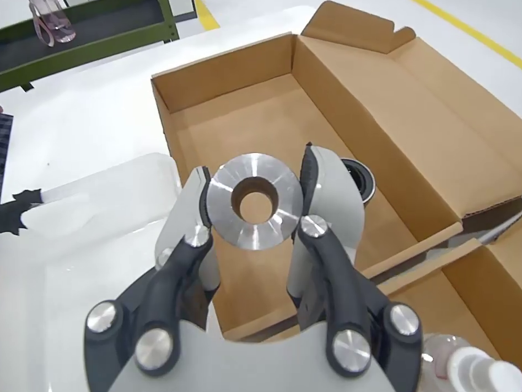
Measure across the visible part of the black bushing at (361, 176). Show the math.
Physical span ~ 4.1 cm
Opposite edges: (353, 159), (372, 198)
Span in the image = sqrt((372 - 353)**2 + (198 - 159)**2) = 43 px
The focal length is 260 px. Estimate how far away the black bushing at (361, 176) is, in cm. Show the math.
Distance = focal length * physical span / span in the image = 260 * 4.1 / 43 = 24.8 cm
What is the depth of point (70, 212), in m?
0.246
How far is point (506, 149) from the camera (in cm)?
34.4
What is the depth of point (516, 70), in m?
1.360
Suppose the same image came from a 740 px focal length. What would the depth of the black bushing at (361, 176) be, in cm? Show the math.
Distance = focal length * physical span / span in the image = 740 * 4.1 / 43 = 70.6 cm
